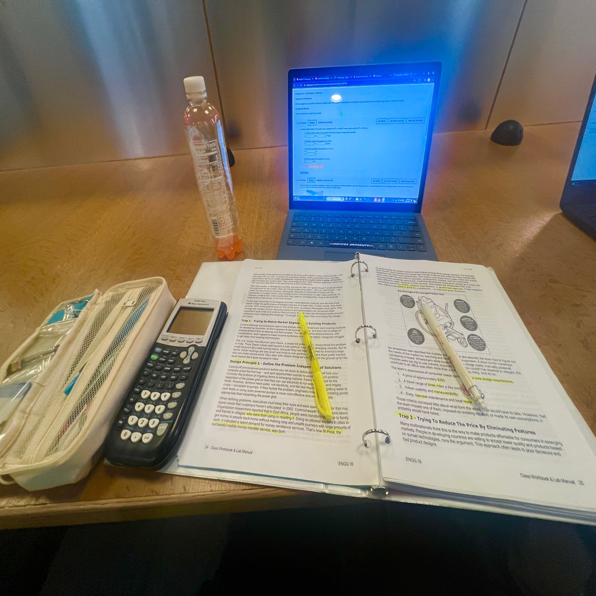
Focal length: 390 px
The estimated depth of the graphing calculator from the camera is 38.6 cm.
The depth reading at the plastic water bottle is 51.2 cm.
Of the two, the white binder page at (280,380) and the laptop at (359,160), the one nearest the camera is the white binder page.
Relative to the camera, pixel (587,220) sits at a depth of 59.0 cm.
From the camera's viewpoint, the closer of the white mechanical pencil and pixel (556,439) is pixel (556,439).
